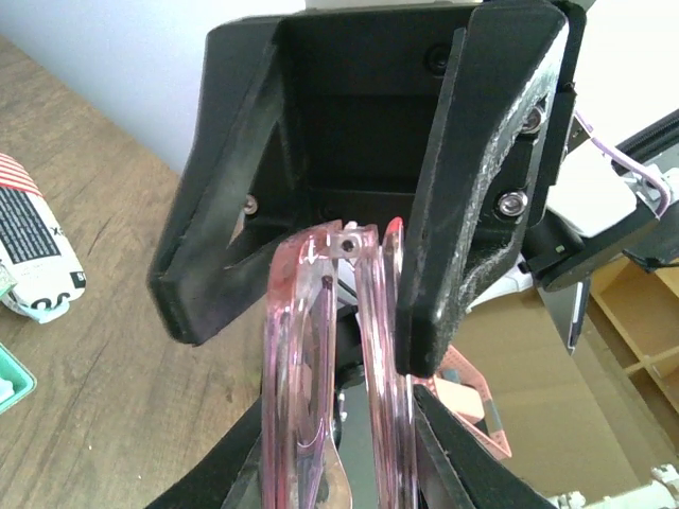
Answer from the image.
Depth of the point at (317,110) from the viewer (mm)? 120 mm, roughly.
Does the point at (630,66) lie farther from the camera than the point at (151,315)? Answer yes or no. yes
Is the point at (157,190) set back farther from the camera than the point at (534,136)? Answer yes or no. yes
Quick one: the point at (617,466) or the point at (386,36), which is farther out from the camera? The point at (617,466), I'd say.
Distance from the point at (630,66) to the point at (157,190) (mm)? That's roughly 730 mm.
